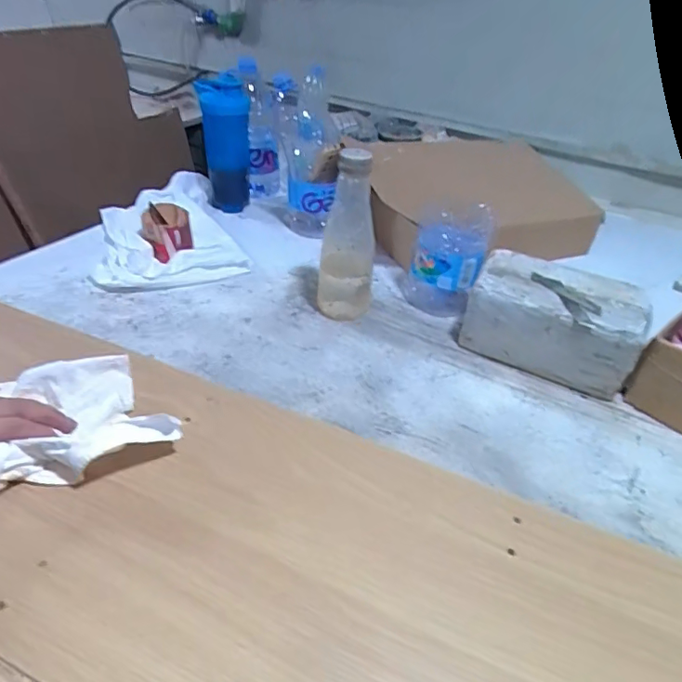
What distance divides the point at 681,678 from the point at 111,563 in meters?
0.390

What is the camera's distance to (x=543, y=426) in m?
0.607

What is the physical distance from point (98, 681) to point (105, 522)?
0.364 feet

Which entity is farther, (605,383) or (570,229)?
(570,229)

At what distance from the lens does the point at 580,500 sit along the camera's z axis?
0.527 metres

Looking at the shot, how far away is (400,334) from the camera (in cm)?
73.0

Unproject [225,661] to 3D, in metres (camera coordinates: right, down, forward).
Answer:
(-0.072, 0.200, 0.328)

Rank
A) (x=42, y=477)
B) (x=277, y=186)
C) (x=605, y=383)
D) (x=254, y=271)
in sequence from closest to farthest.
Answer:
(x=42, y=477) < (x=605, y=383) < (x=254, y=271) < (x=277, y=186)

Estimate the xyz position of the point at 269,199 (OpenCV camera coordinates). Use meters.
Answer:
(-0.147, -0.294, 1.088)

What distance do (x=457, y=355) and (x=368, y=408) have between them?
166 mm

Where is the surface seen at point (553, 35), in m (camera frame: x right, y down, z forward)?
(0.542, -0.779, 1.340)

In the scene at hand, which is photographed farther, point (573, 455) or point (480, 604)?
point (573, 455)

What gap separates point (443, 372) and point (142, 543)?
0.415 meters

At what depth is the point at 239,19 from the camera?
4.725 feet

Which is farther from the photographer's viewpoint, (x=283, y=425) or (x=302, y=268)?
(x=302, y=268)

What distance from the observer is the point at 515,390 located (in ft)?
2.127

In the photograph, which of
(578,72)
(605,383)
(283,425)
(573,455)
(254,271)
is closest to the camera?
(283,425)

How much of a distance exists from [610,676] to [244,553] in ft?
0.842

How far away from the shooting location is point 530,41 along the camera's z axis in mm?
1355

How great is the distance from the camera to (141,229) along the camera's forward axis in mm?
828

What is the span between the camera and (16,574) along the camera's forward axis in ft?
1.172

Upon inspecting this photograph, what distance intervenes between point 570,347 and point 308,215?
1.650 feet

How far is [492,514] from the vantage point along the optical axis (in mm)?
430
